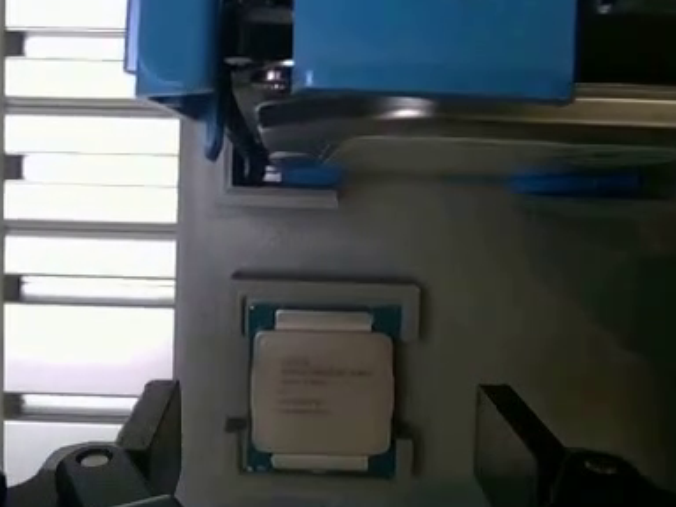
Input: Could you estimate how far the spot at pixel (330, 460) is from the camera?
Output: ~21.5 cm
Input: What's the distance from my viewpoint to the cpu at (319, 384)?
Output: ~21.1 cm
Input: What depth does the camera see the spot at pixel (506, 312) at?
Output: ~22.6 cm
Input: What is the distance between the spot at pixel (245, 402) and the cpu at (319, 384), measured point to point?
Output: ~2.7 cm
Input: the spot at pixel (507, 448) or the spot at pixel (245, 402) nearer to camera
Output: the spot at pixel (507, 448)
